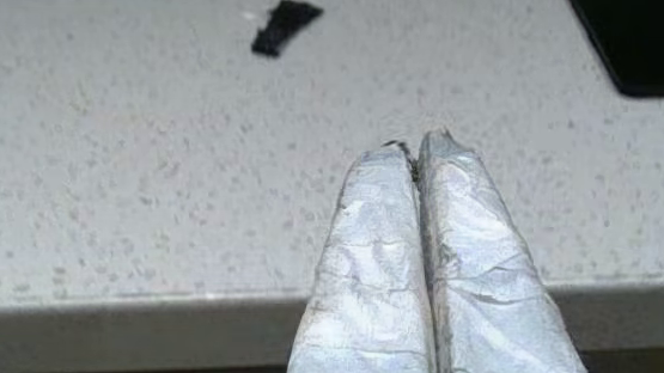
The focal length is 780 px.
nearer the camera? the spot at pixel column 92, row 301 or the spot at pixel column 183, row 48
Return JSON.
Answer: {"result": "spot at pixel column 92, row 301"}
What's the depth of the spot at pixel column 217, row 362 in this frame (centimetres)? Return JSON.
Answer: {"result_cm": 27.7}
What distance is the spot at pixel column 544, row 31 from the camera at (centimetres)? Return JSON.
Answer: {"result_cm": 37.6}
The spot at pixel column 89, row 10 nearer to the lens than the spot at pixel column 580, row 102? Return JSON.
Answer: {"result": false}
